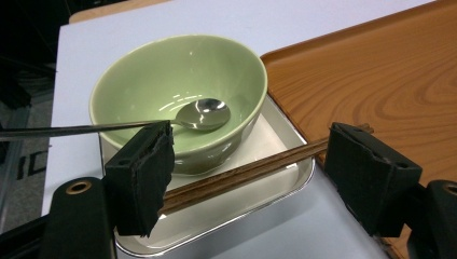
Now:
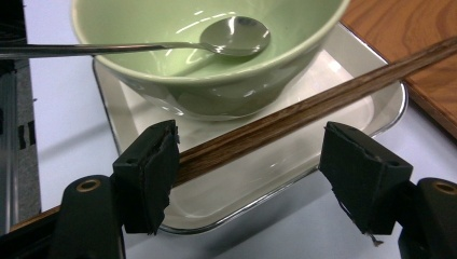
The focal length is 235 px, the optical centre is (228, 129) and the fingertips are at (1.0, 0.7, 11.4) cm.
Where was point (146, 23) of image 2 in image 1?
[138, 105]
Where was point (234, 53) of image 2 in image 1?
[201, 128]
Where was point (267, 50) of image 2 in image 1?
[226, 125]
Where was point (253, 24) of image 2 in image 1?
[218, 106]
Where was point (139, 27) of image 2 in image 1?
[133, 108]
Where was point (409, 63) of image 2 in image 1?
[317, 145]
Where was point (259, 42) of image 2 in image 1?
[220, 119]
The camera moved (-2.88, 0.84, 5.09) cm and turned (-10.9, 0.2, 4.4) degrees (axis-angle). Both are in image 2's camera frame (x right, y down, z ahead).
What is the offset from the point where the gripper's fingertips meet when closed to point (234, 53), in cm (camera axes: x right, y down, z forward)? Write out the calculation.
Match in image 1: (201, 128)
Lens distortion: small
Corrected for the turn = (201, 128) rotated by (10.9, -0.2, -4.4) degrees = (198, 85)
Disparity in x = 198 - 234 = -36 px
Pixels from centre = 198 - 228 = -30 px
Depth = (focal length * move right - pixels from centre * move ahead) / disparity = (235 * (-2.88) - (-30) * 5.09) / (-36) = (-676.8 - (-152.7)) / (-36) = -524.1 / (-36) = 14.6 cm
Right of the camera = (x - centre x) * depth / focal length = (234 - 228) * 14.6 / 235 = 0.4 cm
Down from the camera = (y - centre y) * depth / focal length = (53 - 129) * 14.6 / 235 = -4.7 cm
Offset = (right, down, depth) - fingertips = (0.4, -4.7, 14.6) - (1.0, 0.7, 11.4) = (-0.6, -5.4, 3.2) cm
Would the fingertips close on that exact spot? no
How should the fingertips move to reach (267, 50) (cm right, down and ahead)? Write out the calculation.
Match in image 1: (226, 125)
Lens distortion: small
Corrected for the turn = (226, 125) rotated by (10.9, -0.2, -4.4) degrees = (223, 80)
Disparity in x = 223 - 267 = -44 px
Pixels from centre = 223 - 228 = -5 px
Depth = (focal length * move right - pixels from centre * move ahead) / disparity = (235 * (-2.88) - (-5) * 5.09) / (-44) = (-676.8 - (-25.45)) / (-44) = -651.35 / (-44) = 14.8 cm
Right of the camera = (x - centre x) * depth / focal length = (267 - 228) * 14.8 / 235 = 2.5 cm
Down from the camera = (y - centre y) * depth / focal length = (50 - 129) * 14.8 / 235 = -5.0 cm
Offset = (right, down, depth) - fingertips = (2.5, -5.0, 14.8) - (1.0, 0.7, 11.4) = (1.5, -5.7, 3.4) cm
Would the fingertips close on that exact spot? no
